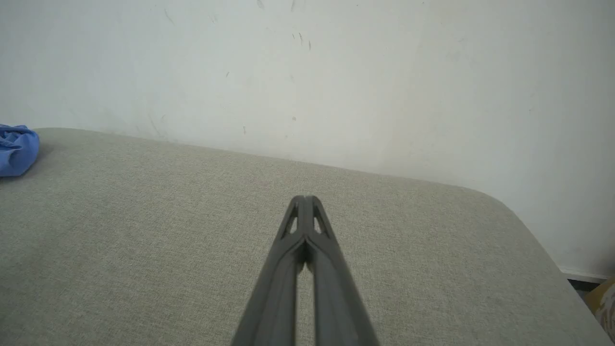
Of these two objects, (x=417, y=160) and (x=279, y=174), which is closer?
(x=279, y=174)

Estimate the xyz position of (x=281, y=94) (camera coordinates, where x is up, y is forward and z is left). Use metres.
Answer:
(0.172, 0.526, 0.057)

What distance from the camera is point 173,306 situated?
0.693ft

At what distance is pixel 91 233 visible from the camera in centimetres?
26.4

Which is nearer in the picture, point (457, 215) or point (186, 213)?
point (186, 213)

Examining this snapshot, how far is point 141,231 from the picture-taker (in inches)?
10.79

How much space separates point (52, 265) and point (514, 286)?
50.5 centimetres

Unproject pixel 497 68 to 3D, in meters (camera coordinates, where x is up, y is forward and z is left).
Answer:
(0.191, 0.424, -0.351)

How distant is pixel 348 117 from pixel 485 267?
1.193 feet

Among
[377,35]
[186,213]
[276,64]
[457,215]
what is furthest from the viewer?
[276,64]

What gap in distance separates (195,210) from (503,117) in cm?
58.8

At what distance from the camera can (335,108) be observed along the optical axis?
1.707 ft

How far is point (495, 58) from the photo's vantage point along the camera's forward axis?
1.364ft

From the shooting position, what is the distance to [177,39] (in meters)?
0.499

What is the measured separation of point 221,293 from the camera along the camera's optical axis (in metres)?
0.225

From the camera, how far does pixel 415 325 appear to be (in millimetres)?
219

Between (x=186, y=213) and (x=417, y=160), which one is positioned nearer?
(x=186, y=213)

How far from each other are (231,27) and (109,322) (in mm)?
501

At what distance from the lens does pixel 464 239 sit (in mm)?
322

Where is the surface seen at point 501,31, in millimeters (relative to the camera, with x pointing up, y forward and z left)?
(243, 392, -336)

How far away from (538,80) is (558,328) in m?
0.422

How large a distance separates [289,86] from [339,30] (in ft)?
0.482

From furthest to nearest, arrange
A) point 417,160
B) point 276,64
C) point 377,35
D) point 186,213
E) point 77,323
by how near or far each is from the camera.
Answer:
point 417,160
point 276,64
point 377,35
point 186,213
point 77,323
